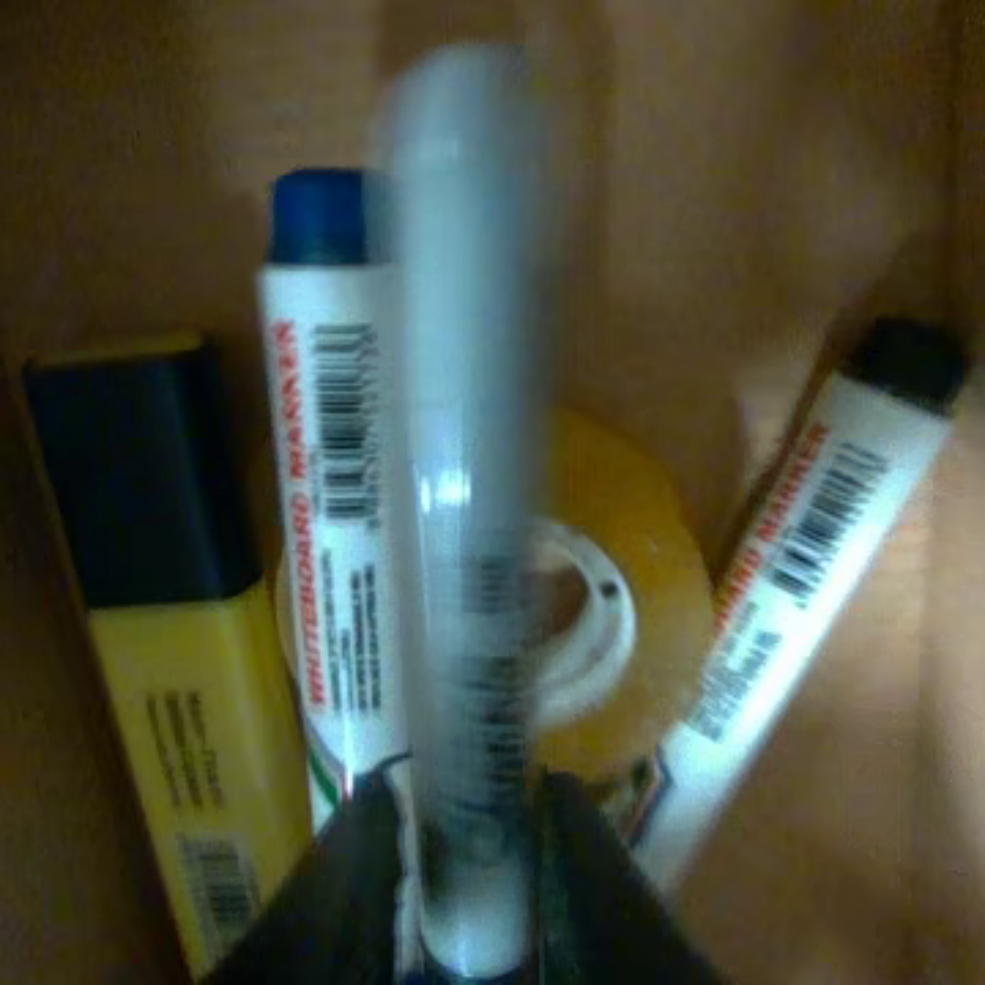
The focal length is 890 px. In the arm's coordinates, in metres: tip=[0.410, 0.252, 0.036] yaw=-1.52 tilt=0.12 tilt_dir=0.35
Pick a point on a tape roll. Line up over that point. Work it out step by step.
Tape roll: at (619, 655)
Where the gripper would land: (471, 815)
Gap right in the picture ≈ 0.018 m
Gap up in the picture ≈ 0.005 m
Picture right, in the arm's axes = (cos(yaw), sin(yaw)) = (cos(-1.52), sin(-1.52)) = (0.051, -0.999)
Picture up, in the arm's axes = (-sin(yaw), cos(yaw)) = (0.999, 0.051)
Move = gap right · picture right + gap up · picture up = 0.018 · (0.051, -0.999) + 0.005 · (0.999, 0.051) = (0.006, -0.018) m
New position = tip + move = (0.410, 0.252) + (0.006, -0.018) = (0.416, 0.234) m
Length of the move = √(0.006² + (-0.018)²) = 0.019 m
Lined up before moving (within 0.02 m)? 0.019 < 0.02, so yes
